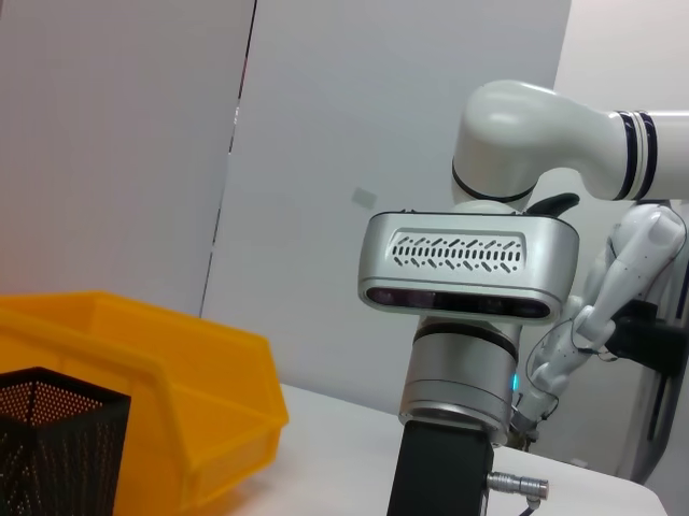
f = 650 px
Camera-to-pixel <190, 197> range, in cm? -> 82.7 centimetres
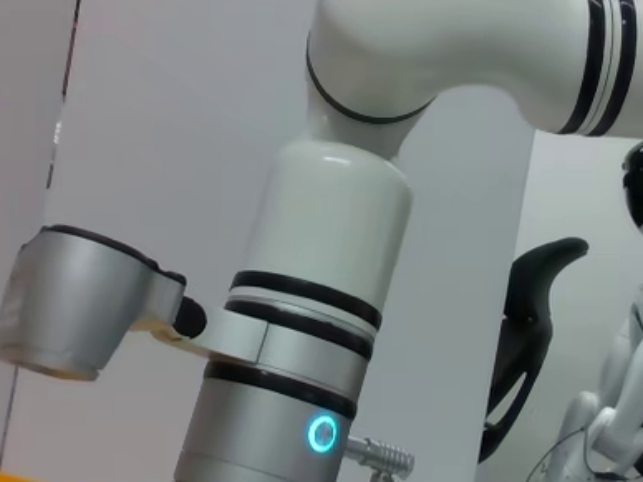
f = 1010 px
Camera-to-pixel <421, 395> range, in cm? -> 81.3 centimetres
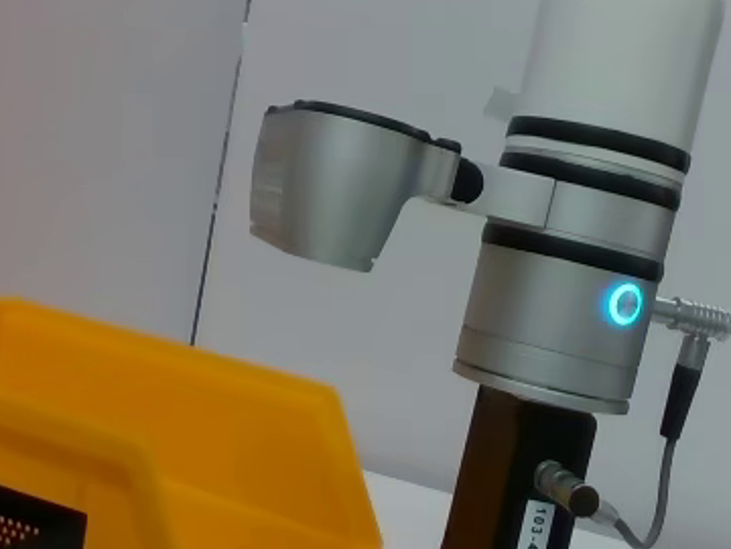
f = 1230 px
Camera-to-pixel <396, 53> range, in cm? -> 84.3 centimetres
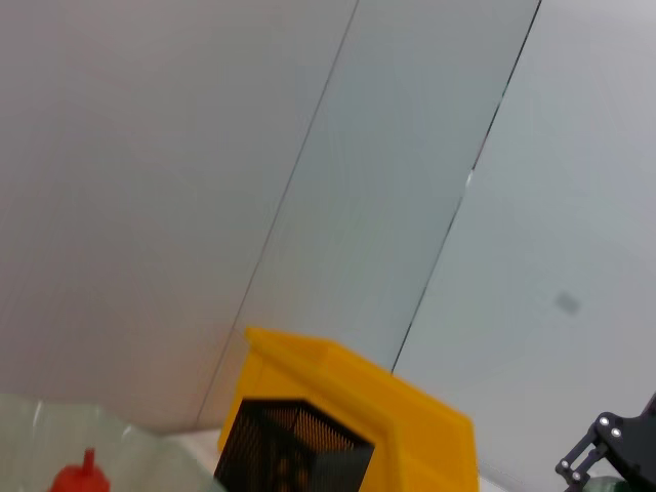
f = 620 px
Camera-to-pixel <563, 448> range, in cm? -> 83.2 centimetres
